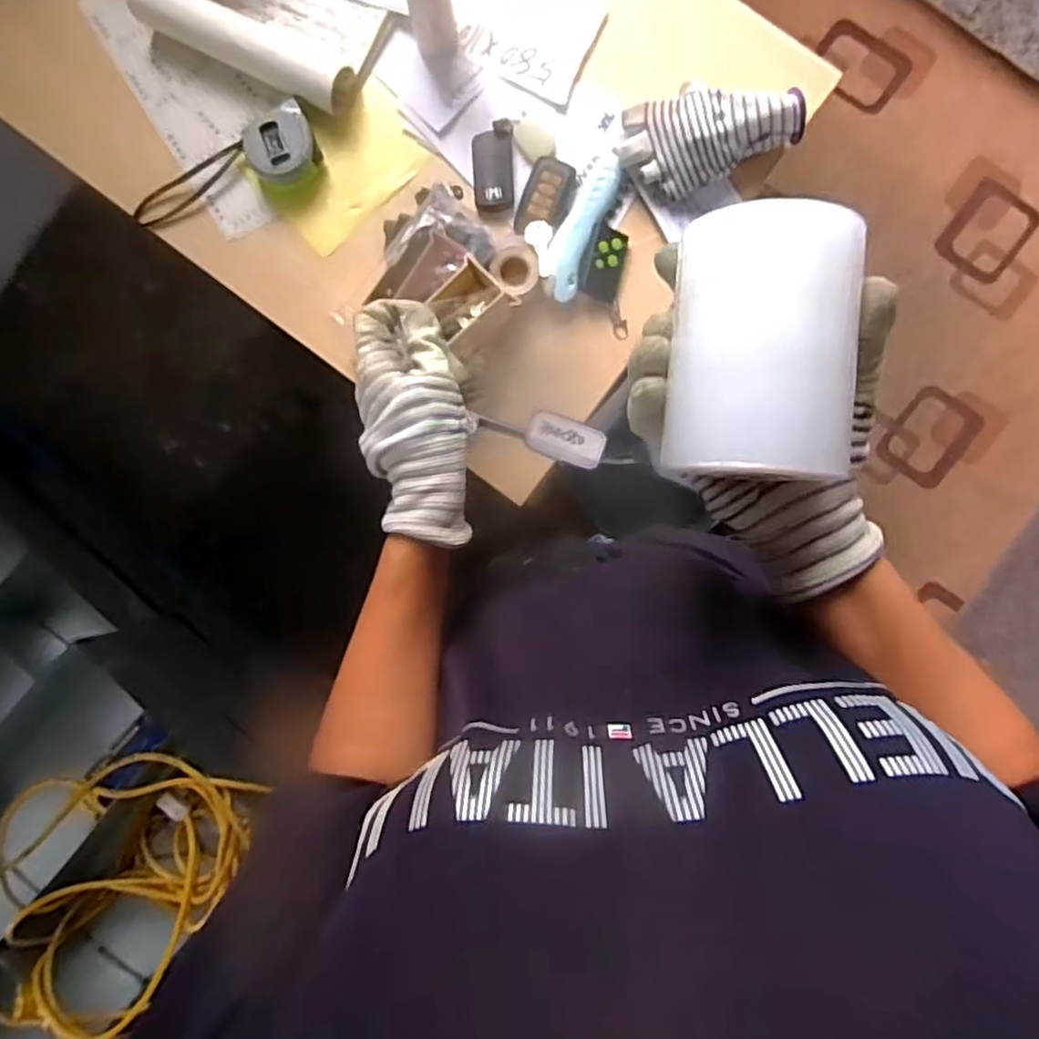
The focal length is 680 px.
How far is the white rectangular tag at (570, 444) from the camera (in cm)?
56.3
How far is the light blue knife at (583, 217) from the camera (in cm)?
61.7
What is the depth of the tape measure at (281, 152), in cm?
62.9
